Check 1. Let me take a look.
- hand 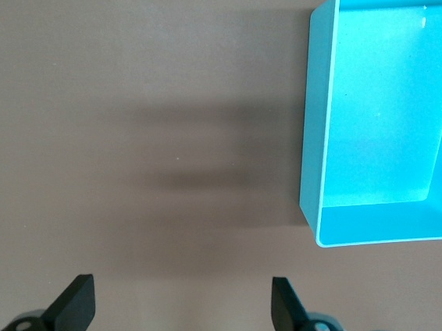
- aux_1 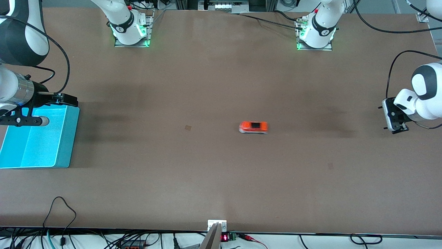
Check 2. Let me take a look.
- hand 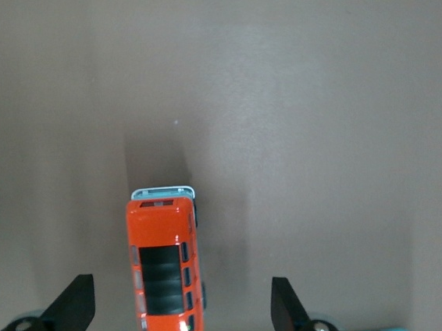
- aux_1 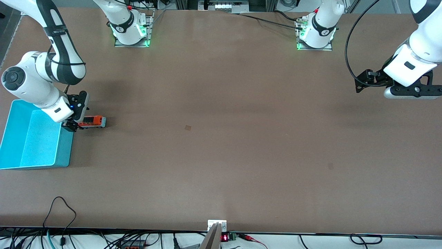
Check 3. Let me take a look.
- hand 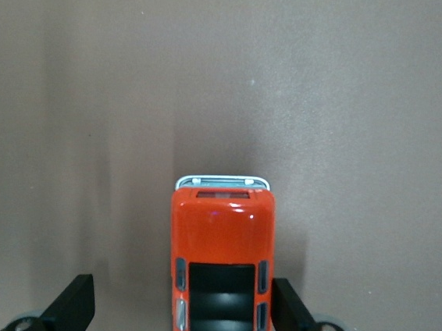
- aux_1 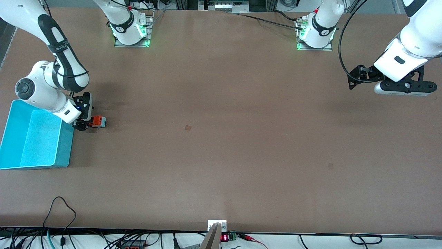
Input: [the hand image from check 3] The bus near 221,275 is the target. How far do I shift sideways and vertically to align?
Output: Right: 17 mm, up: 19 mm
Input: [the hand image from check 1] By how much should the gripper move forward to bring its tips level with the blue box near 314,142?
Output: 257 mm
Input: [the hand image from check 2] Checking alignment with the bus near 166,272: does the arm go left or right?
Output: Left
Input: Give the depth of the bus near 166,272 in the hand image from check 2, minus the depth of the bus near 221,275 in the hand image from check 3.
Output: 65 mm
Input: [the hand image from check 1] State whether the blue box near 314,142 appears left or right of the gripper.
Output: Right
